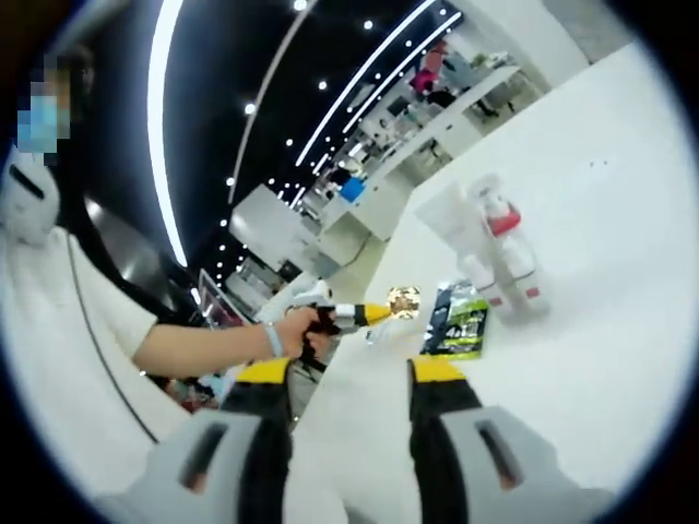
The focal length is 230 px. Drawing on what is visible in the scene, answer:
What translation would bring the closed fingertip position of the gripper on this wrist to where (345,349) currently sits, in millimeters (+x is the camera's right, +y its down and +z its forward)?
(-25, 170, 416)

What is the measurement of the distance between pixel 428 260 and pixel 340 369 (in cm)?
33.4

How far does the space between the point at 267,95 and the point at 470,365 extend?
12.164 feet

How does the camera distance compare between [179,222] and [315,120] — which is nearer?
[179,222]

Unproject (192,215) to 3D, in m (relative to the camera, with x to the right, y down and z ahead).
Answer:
(-2.730, -0.766, 3.205)

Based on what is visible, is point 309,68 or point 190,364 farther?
point 309,68

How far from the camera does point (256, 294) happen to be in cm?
487.1

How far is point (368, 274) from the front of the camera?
9.481 feet

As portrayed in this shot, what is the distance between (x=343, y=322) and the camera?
0.39 meters

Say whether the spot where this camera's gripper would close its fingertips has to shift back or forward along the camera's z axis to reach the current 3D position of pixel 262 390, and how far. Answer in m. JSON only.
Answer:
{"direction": "back", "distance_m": 0.055}

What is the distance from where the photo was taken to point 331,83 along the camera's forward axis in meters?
3.47

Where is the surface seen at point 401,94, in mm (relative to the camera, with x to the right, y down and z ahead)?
(1175, -3882, 4237)

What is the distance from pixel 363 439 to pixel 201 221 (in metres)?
4.50

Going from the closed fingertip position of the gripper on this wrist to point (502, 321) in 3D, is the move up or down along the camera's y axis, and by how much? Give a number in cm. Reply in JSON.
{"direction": "down", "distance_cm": 2.4}

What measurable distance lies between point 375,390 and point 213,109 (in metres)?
3.05

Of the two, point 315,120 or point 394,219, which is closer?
point 394,219

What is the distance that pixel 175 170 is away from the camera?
211.6 centimetres

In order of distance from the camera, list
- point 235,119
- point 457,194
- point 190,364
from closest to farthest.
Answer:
point 457,194, point 190,364, point 235,119

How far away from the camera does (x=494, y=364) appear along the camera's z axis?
0.698ft

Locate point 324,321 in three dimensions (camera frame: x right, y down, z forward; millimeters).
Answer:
(-46, 108, 389)

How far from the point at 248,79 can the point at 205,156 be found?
1240 mm

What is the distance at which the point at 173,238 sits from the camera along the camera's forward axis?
257.3 cm

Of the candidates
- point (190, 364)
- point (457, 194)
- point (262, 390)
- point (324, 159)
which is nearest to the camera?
point (262, 390)

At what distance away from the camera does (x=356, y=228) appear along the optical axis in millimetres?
3944

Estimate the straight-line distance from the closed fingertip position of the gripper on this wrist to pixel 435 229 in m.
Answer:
0.16

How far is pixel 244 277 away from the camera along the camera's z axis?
4862 mm

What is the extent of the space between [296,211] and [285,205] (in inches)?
13.10
